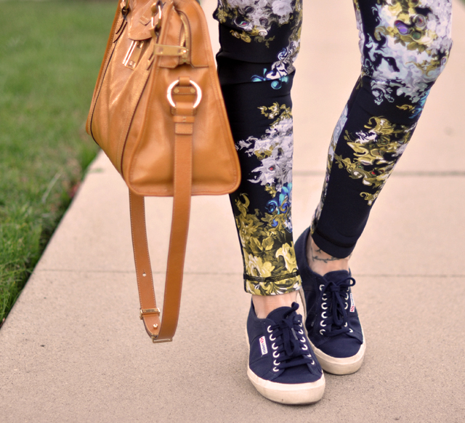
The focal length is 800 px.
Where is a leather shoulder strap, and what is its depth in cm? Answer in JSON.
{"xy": [175, 237], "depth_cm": 114.2}
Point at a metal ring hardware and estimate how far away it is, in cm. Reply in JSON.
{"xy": [176, 83], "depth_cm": 110.7}
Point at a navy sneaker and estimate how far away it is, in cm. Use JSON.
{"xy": [331, 315], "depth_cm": 136.3}
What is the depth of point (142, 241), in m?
1.334
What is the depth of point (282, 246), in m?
1.299
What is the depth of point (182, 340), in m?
1.427
